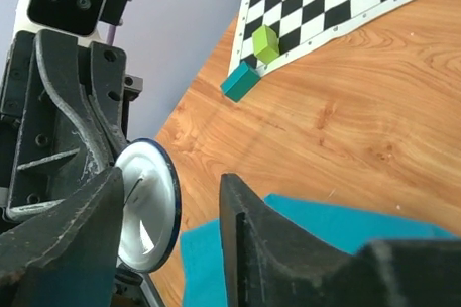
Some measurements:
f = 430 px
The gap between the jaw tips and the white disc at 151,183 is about 1.4 centimetres.
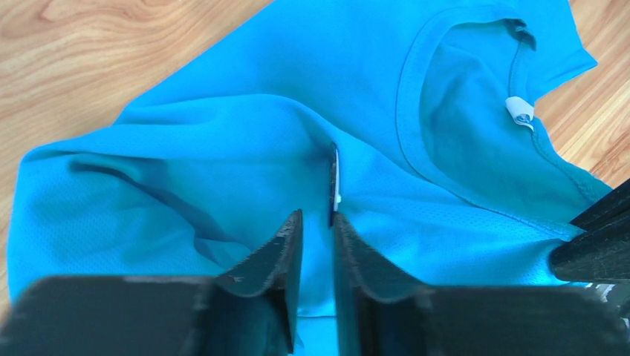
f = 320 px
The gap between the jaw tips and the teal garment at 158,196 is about 8.9 centimetres.
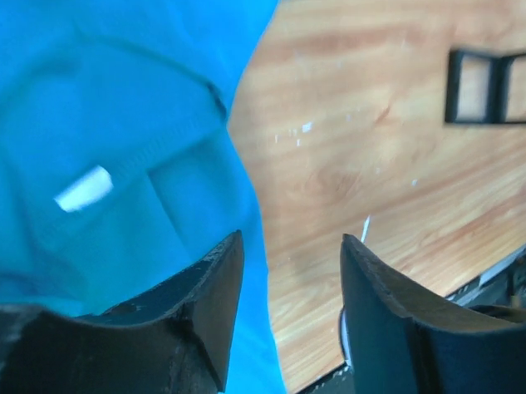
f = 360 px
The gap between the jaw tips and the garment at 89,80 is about 12.6 centimetres.
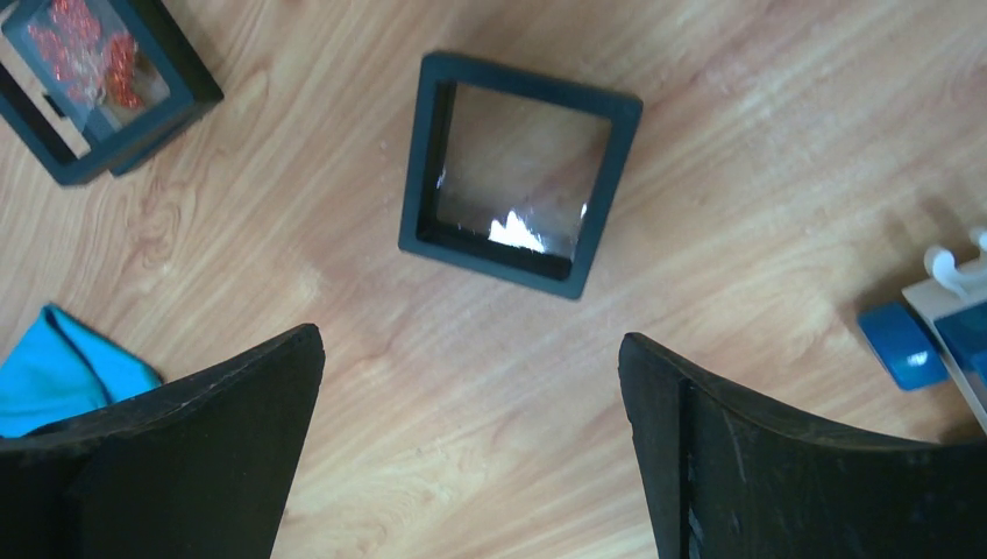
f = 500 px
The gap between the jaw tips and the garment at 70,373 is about 27.9 centimetres.
